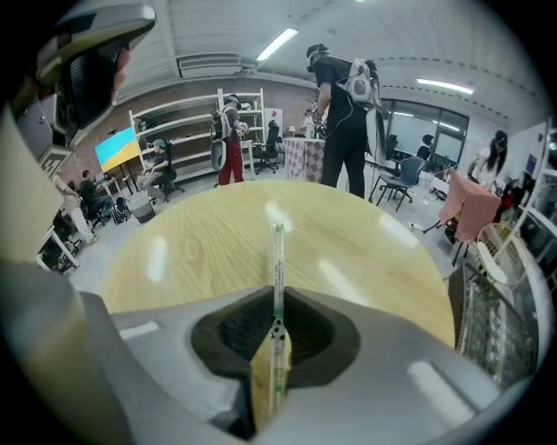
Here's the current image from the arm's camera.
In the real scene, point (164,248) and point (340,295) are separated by 29 centimetres, point to point.
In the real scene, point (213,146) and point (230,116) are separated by 48 centimetres, point to point.
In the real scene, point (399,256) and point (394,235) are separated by 5 centimetres, point to point.
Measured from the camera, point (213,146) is 162 centimetres away.
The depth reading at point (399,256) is 16 centimetres.
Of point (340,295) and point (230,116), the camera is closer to point (340,295).
